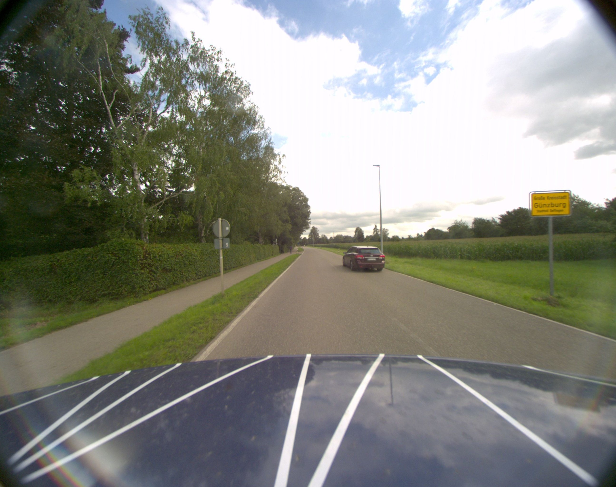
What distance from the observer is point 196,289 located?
1168 cm

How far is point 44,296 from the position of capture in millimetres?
9249

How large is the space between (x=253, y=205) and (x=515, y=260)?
27551 millimetres

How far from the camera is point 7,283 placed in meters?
9.49

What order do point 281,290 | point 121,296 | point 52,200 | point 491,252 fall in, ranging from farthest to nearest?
1. point 491,252
2. point 52,200
3. point 121,296
4. point 281,290

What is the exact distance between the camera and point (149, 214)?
1230 centimetres

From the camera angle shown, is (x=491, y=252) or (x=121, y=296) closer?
(x=121, y=296)

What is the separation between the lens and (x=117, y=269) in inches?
361

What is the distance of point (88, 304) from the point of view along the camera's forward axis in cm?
985

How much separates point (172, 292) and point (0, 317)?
646 centimetres

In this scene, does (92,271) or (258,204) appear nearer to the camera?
(92,271)

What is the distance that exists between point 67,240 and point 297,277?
1351 cm

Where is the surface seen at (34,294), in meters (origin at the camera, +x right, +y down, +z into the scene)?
(-11.81, 2.10, 9.31)

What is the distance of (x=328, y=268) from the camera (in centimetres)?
1516

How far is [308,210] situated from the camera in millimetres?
71862

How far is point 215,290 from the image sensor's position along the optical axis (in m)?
11.2

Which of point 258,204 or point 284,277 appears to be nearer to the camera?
point 284,277

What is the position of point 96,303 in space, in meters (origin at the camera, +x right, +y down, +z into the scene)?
(-8.96, 2.44, 9.12)

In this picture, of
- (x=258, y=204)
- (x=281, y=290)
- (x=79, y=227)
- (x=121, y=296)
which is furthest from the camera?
(x=258, y=204)

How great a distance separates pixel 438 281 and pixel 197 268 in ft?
44.2

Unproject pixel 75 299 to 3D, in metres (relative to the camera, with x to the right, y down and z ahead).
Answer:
(-9.88, 2.24, 9.16)

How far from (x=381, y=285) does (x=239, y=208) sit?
16.0 meters

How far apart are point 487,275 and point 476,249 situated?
13664mm
